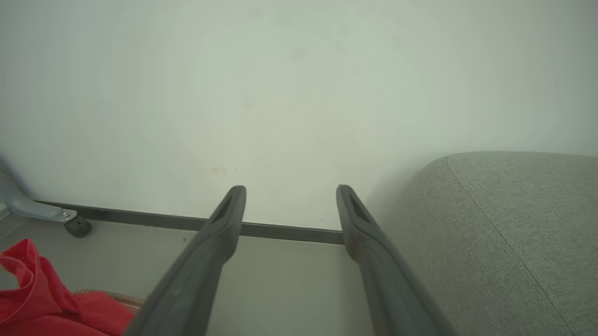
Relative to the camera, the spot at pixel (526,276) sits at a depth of 188 millimeters.
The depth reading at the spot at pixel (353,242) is 86 millimeters.
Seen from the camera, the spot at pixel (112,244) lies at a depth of 572 millimeters.
